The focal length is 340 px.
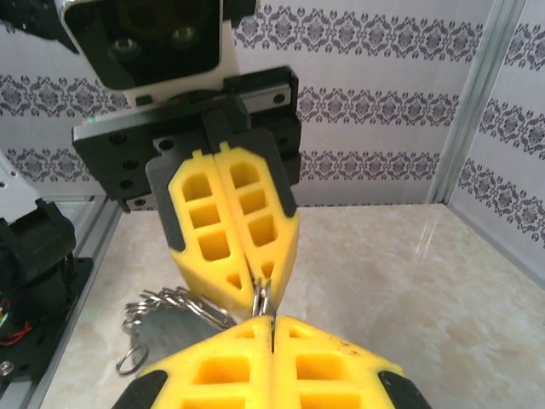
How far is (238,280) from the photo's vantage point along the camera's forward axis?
122 mm

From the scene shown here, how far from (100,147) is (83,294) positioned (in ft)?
1.35

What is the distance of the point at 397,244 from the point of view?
62.7cm

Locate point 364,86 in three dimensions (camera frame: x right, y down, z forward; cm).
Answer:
(18.5, -24.6, 67.5)

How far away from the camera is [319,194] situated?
2.587ft

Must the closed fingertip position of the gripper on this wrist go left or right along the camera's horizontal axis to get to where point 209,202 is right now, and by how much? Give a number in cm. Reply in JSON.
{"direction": "left", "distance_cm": 2.4}

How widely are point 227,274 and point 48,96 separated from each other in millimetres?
651

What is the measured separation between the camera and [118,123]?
0.14m

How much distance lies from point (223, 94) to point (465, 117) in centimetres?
73.9

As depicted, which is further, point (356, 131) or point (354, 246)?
point (356, 131)

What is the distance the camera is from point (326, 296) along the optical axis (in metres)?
0.50

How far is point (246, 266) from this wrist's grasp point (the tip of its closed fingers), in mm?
33

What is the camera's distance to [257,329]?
0.08m

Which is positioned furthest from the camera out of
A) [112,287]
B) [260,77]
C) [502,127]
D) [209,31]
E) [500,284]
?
[502,127]

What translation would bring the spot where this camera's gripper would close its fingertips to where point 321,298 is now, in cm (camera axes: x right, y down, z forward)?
(7.1, 9.7, 39.8)

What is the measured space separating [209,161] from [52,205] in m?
0.34

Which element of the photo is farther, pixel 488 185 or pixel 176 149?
pixel 488 185

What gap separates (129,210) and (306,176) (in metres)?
0.61

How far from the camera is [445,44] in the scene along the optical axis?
657 mm

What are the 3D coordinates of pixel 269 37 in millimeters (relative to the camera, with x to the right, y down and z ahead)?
(-6, -307, 602)

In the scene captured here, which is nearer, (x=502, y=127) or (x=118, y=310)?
(x=118, y=310)

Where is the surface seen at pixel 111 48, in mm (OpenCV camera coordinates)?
(-50, -49, 102)

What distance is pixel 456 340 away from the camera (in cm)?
44.2

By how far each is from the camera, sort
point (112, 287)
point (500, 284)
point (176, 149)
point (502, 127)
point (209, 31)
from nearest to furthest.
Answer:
point (209, 31) < point (176, 149) < point (112, 287) < point (500, 284) < point (502, 127)

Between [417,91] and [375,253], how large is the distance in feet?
1.18

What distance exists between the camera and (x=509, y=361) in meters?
0.42

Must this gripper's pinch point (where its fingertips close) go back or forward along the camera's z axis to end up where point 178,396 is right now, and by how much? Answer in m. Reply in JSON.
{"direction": "back", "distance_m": 0.036}
